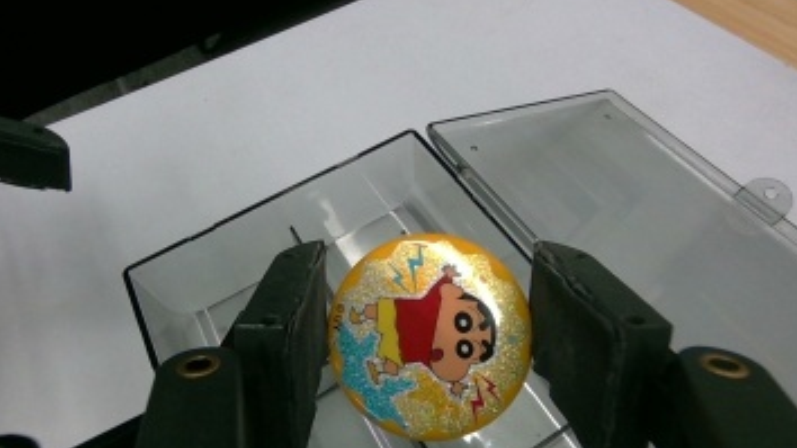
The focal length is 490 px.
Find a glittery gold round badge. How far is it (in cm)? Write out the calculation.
Location: (428, 325)
Endpoints: (430, 235), (430, 440)
Size in the image = 440 − 235 = 205 px
True size ≈ 3.6 cm
Distance = focal length × true size / size in the image = 490 × 3.6 / 205 = 8.6 cm
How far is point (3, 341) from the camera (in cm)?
21.0
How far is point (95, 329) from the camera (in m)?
0.21
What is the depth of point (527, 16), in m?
0.30
